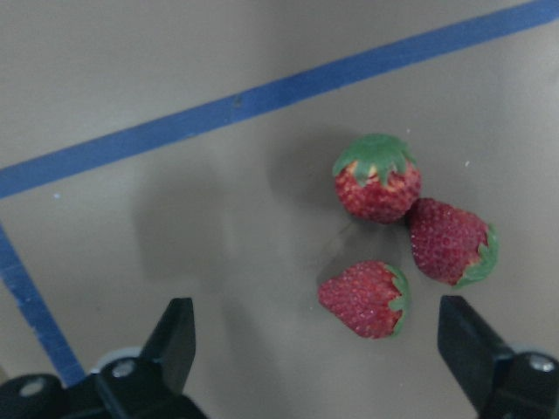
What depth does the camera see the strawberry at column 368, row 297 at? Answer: Close to 15.9 cm.
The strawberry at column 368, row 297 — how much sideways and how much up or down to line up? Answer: Shift it 2.0 cm to the right and 0.4 cm up.
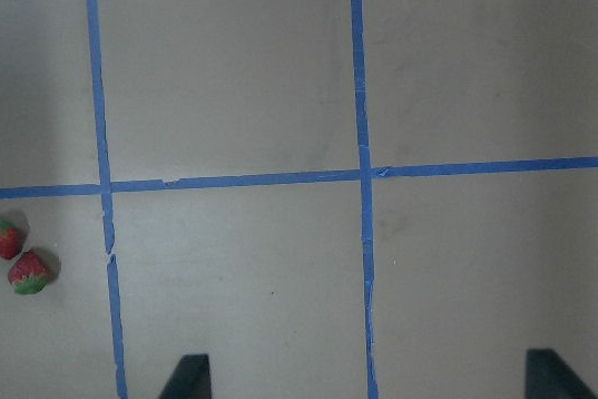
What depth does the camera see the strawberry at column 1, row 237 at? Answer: Close to 46.5 cm.
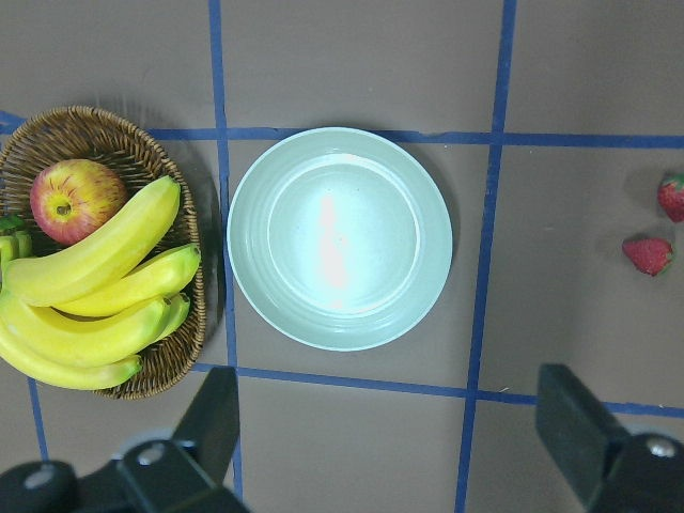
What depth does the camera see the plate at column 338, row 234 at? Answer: Close to 44.7 cm.
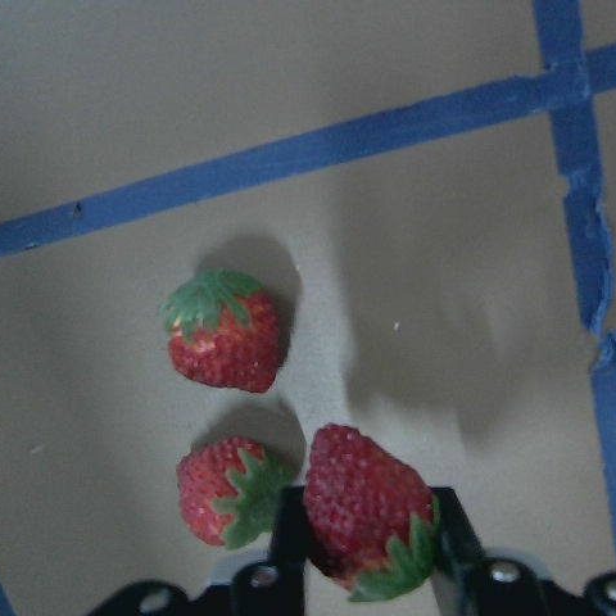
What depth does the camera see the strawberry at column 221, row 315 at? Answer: Close to 15.1 cm.
